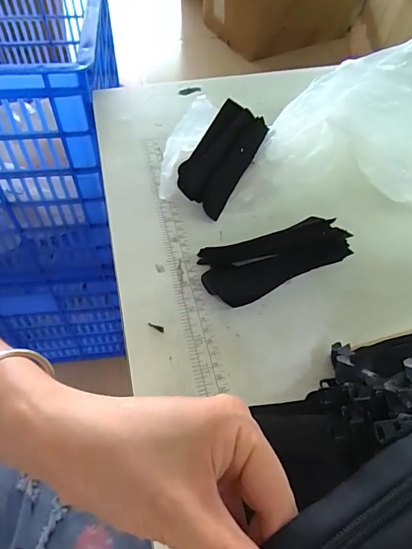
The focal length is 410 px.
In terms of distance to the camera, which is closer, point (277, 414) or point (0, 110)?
point (277, 414)

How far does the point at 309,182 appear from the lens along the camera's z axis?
1.380ft

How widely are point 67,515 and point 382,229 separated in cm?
37.9

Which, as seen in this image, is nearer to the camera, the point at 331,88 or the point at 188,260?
the point at 188,260

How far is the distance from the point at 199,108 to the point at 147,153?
0.082m

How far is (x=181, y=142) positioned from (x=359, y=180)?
0.609 feet

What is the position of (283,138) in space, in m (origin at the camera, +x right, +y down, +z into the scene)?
(0.081, -0.142, 0.425)

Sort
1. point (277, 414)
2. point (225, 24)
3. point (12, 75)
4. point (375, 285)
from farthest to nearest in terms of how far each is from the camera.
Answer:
point (225, 24)
point (12, 75)
point (375, 285)
point (277, 414)

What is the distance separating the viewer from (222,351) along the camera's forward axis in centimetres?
32.0

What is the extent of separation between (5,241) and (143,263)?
17.40 inches

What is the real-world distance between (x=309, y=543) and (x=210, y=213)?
0.286 metres

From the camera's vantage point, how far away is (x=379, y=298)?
0.349 metres

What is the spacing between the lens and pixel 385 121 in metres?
0.400

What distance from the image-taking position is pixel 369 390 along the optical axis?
25.8 cm

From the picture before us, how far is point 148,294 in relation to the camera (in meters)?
0.348

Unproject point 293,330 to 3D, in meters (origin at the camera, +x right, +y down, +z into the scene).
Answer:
(0.071, 0.045, 0.332)

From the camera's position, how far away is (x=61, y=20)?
3.344ft

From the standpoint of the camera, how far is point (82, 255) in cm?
75.1

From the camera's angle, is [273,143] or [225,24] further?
[225,24]

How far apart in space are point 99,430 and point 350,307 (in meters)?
0.242

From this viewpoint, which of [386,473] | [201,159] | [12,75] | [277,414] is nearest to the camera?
[386,473]

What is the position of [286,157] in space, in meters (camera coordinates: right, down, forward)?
(0.081, -0.118, 0.409)

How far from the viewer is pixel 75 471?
0.555 feet
